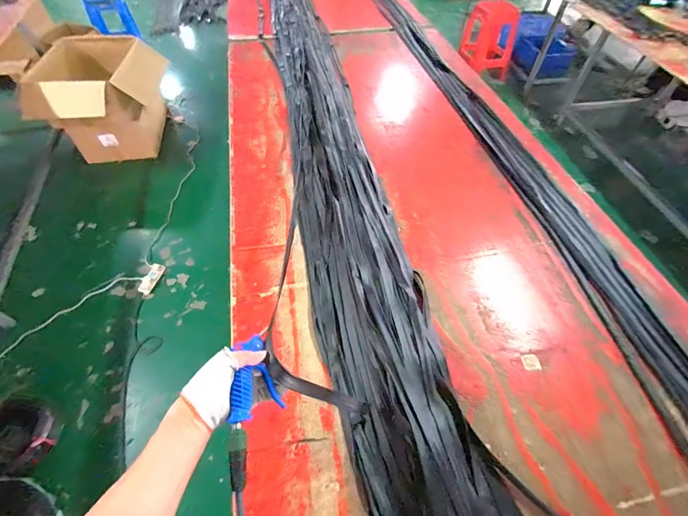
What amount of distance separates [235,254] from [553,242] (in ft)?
3.205

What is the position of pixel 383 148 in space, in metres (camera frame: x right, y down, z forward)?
(0.155, -0.429, 1.342)

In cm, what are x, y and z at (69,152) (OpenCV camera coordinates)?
(-173.5, -66.8, 216.0)

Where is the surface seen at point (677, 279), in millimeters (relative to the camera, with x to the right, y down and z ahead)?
(2082, 132, 2132)

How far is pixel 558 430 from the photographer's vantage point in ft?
2.325

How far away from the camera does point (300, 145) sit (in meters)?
1.276

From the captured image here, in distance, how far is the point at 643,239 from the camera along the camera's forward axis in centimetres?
224.3

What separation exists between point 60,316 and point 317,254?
61.13 inches

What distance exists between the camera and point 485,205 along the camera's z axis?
3.874 feet

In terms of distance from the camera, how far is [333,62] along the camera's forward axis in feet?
5.466

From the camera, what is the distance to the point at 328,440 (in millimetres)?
720

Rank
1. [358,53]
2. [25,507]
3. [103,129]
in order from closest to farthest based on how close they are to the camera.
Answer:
[25,507], [358,53], [103,129]

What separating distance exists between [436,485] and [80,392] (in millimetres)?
1584

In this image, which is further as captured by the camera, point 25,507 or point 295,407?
point 25,507

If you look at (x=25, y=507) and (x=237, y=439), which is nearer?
(x=237, y=439)

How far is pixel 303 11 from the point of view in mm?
1991

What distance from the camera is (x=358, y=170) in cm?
116.9

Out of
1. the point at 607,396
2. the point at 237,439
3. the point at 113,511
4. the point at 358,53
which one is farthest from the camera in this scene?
the point at 358,53

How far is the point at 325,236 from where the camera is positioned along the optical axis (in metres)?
1.026

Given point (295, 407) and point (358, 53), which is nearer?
point (295, 407)

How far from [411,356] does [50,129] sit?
2683 millimetres

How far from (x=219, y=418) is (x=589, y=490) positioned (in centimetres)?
69.1

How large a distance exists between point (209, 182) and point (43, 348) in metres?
1.185
